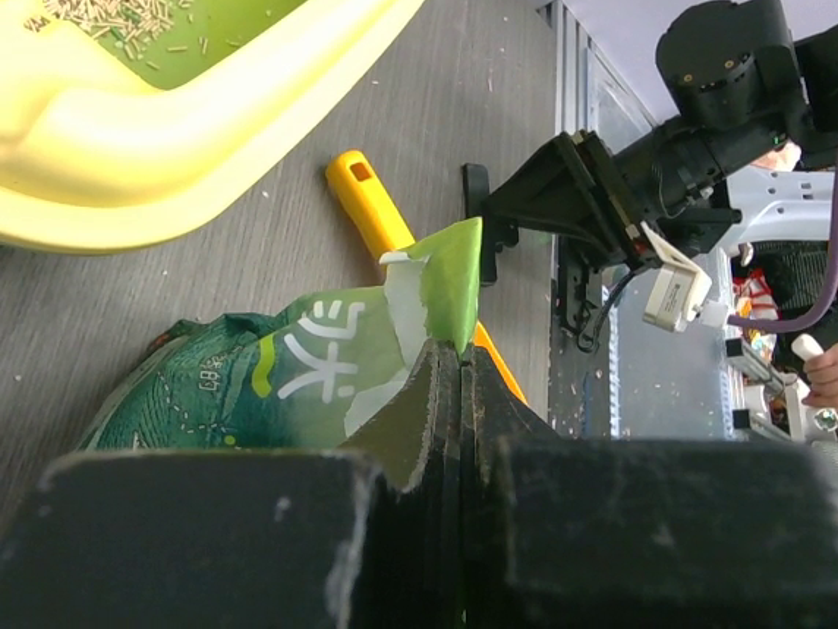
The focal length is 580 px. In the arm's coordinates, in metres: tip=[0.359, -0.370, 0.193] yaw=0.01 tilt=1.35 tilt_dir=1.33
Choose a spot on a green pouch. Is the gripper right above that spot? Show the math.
Green pouch: pixel (295, 379)
Spot straight below the gripper: (372, 369)
Offset right in the image ≈ -0.012 m
Offset up in the image ≈ -0.001 m
Image right, in the arm's axes = (cos(yaw), sin(yaw)) = (cos(0.01), sin(0.01)) = (1.000, 0.010)
Image up, in the arm's axes = (-sin(yaw), cos(yaw)) = (-0.010, 1.000)
Move = offset right · image right + offset up · image up = -0.012 · (1.000, 0.010) + (-0.001) · (-0.010, 1.000) = (-0.012, -0.001) m
New position = tip + move = (0.359, -0.370) + (-0.012, -0.001) = (0.347, -0.371) m
Distance to move = √((-0.012)² + (-0.001)²) = 0.012 m
Lined up (within 0.02 m)? 0.012 < 0.02, so yes
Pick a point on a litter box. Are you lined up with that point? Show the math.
Litter box: pixel (125, 153)
Spot straight below the gripper: (372, 369)
Offset right in the image ≈ -0.068 m
Offset up in the image ≈ 0.056 m
Image right, in the arm's axes = (cos(yaw), sin(yaw)) = (cos(0.01), sin(0.01)) = (1.000, 0.010)
Image up, in the arm's axes = (-sin(yaw), cos(yaw)) = (-0.010, 1.000)
Move = offset right · image right + offset up · image up = -0.068 · (1.000, 0.010) + 0.056 · (-0.010, 1.000) = (-0.069, 0.055) m
New position = tip + move = (0.359, -0.370) + (-0.069, 0.055) = (0.290, -0.315) m
Distance to move = √((-0.069)² + 0.055²) = 0.088 m
Lined up (within 0.02 m)? 0.088 ≥ 0.02, so no
